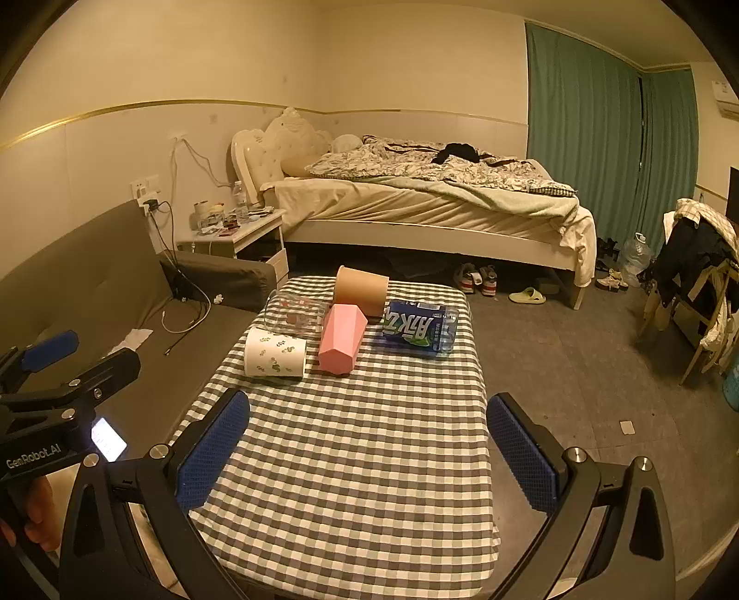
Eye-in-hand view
* **nearer of point (141, 199) and point (492, 211):** Point (141, 199).
* **deeper of point (144, 214) and point (581, 231):** Point (581, 231).
* **closest between point (561, 215) and point (498, 273):** Point (561, 215).
